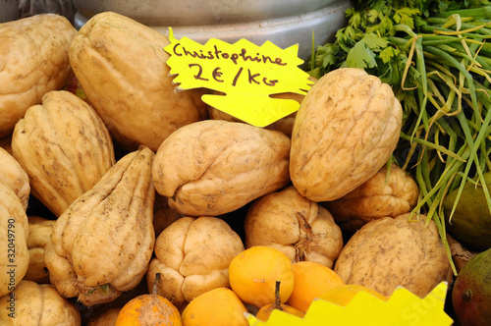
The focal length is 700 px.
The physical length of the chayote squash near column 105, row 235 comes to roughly 0.146 metres.
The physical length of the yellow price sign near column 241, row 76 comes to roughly 0.160 metres.
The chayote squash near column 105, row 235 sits 0.604 metres from the camera.
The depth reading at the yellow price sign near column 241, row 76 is 0.754 metres.
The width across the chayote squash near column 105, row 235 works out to 0.085 metres.
